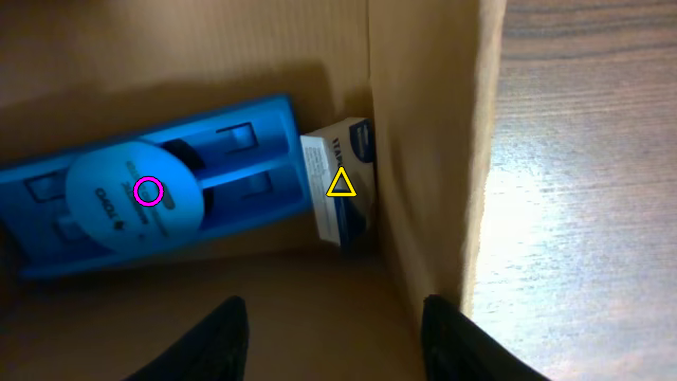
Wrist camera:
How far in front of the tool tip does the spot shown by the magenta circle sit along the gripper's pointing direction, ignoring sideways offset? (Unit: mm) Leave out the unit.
56

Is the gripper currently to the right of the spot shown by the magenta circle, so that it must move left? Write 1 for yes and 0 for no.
1

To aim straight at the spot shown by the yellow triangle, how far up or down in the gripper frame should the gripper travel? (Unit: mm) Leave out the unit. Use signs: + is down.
-10

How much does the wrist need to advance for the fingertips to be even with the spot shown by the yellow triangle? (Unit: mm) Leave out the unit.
65

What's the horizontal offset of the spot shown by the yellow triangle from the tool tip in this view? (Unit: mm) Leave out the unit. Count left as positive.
-2

